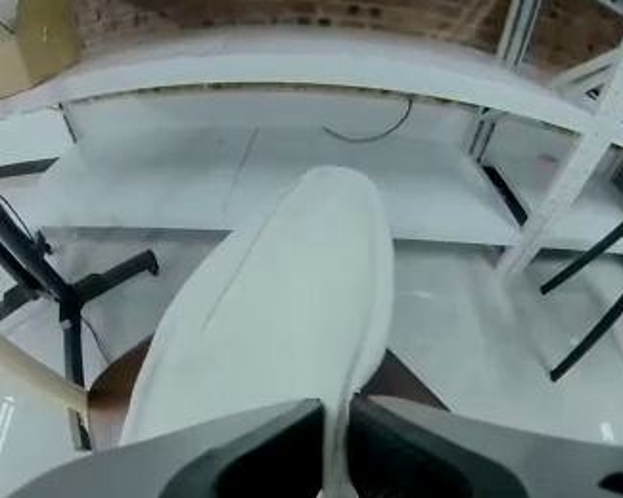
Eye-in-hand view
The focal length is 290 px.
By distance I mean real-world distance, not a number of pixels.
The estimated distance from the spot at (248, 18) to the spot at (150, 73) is 65 cm.
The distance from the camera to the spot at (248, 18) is 93 cm.
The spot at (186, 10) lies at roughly 90 cm from the camera.
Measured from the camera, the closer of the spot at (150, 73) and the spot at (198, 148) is the spot at (150, 73).
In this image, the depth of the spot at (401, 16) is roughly 90 cm.
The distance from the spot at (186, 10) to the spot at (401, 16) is 81 cm.
